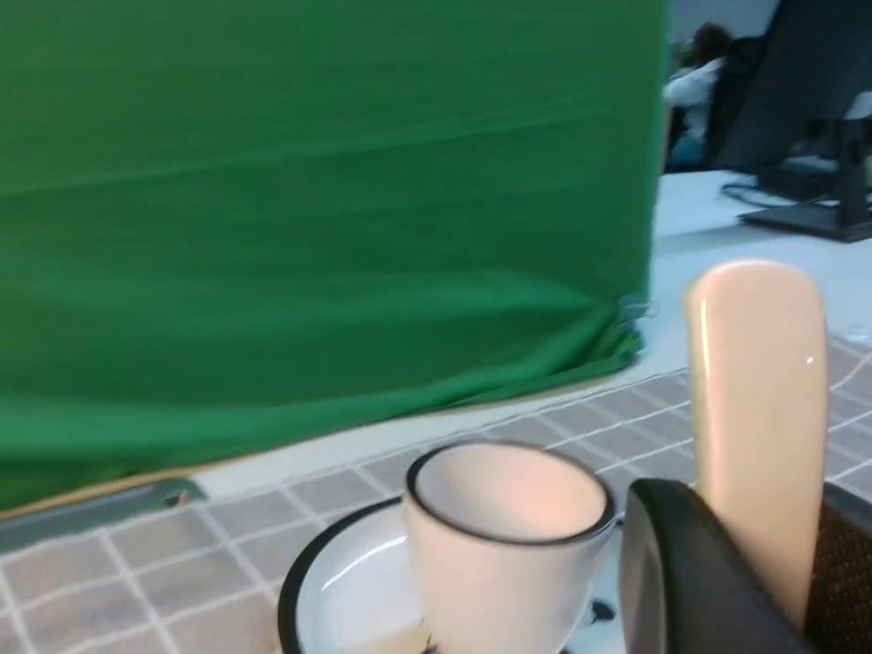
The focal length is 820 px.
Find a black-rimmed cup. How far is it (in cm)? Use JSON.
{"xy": [508, 507], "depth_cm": 32.0}
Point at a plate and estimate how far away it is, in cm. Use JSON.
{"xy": [351, 609], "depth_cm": 34.0}
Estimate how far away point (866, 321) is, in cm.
79.5
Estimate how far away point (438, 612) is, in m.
0.296
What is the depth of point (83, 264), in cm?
40.8
